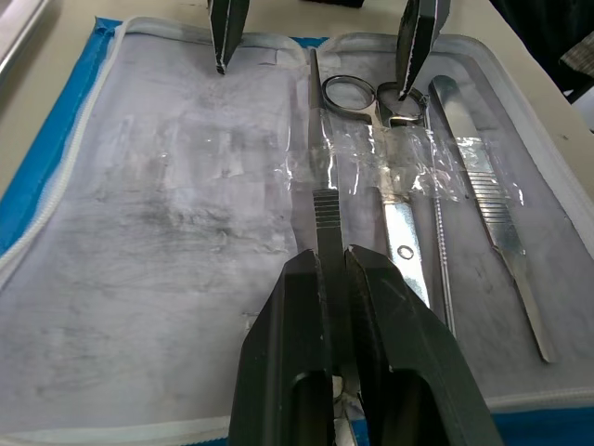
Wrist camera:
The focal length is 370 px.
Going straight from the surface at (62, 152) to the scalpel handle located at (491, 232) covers 14.4 cm.
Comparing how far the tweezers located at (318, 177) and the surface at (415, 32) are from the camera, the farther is the surface at (415, 32).
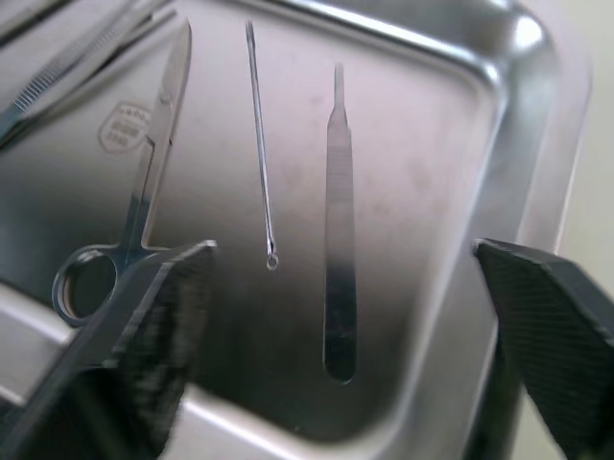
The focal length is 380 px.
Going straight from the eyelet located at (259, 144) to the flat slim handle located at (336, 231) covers 4.6 cm.
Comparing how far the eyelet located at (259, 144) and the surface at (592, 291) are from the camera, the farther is the eyelet located at (259, 144).
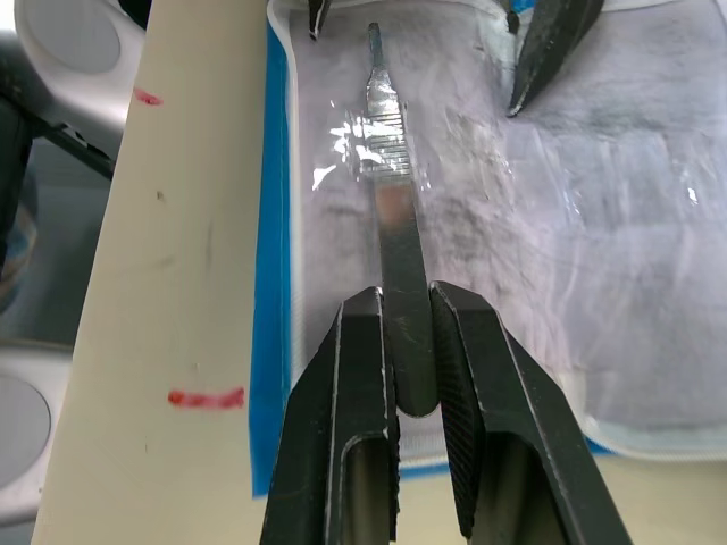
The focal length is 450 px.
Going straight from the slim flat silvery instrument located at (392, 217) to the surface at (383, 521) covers 7.1 cm.
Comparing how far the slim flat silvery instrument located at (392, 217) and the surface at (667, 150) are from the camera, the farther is the surface at (667, 150).
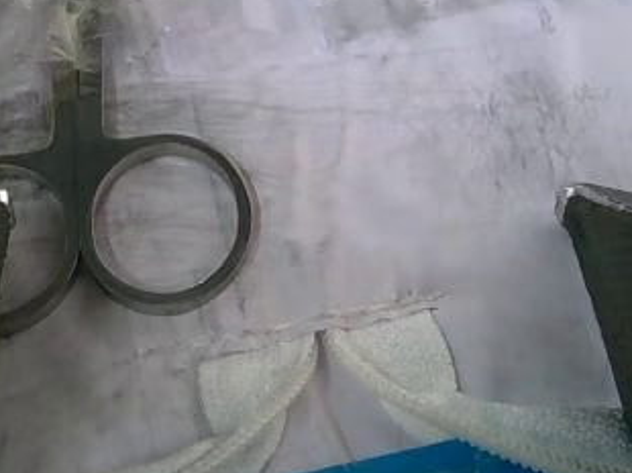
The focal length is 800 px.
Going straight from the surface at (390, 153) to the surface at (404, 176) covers 0.4 cm.
